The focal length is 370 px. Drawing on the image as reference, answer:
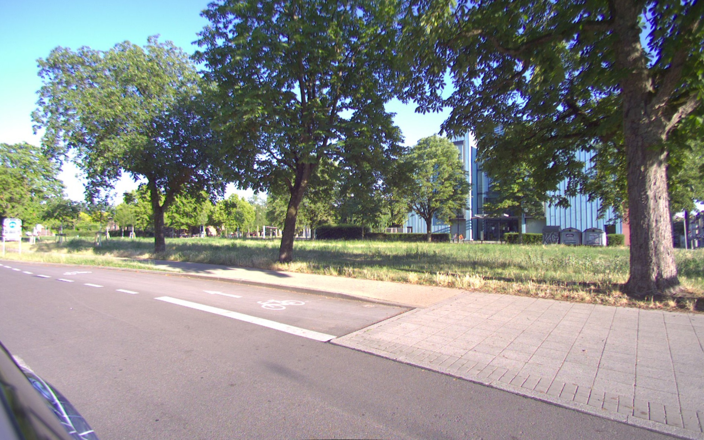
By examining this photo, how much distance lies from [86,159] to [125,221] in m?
65.3

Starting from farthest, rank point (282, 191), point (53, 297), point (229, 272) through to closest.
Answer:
point (282, 191) → point (229, 272) → point (53, 297)

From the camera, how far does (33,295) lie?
843 centimetres

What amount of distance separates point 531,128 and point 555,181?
2.22 meters

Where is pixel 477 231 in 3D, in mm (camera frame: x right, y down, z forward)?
(17889, 1722, 50008)

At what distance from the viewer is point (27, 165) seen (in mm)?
43455

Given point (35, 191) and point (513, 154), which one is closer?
point (513, 154)

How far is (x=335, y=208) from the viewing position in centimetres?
4908

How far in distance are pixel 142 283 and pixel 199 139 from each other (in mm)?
10355

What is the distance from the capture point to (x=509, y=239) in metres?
37.7

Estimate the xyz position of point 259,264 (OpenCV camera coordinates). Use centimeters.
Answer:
(-310, 157, 1303)

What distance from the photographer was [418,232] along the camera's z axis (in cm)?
5207

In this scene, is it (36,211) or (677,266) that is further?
(36,211)

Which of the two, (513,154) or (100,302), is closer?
(100,302)

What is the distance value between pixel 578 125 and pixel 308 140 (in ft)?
27.5

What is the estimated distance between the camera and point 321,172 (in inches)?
592

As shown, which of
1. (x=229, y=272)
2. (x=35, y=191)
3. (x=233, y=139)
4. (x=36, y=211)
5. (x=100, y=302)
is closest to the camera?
(x=100, y=302)

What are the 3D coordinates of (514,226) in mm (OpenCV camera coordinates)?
(24745, 1030, 53884)

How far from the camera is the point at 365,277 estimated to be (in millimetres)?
9785

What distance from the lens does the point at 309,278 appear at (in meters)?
9.93

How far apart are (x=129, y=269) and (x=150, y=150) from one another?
4.84 metres

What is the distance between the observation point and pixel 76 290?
9.13 m

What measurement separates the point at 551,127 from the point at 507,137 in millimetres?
1252
